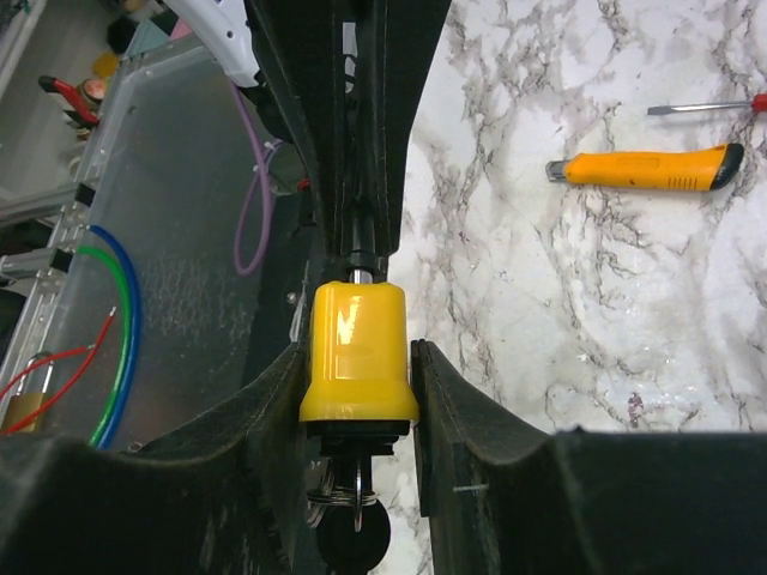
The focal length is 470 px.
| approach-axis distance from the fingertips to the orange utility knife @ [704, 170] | 21.3 cm. |
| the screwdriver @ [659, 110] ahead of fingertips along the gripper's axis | 28.8 cm. |
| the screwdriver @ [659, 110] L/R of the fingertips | Right. |
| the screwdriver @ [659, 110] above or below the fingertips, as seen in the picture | Above. |
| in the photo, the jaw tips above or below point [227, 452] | Above. |
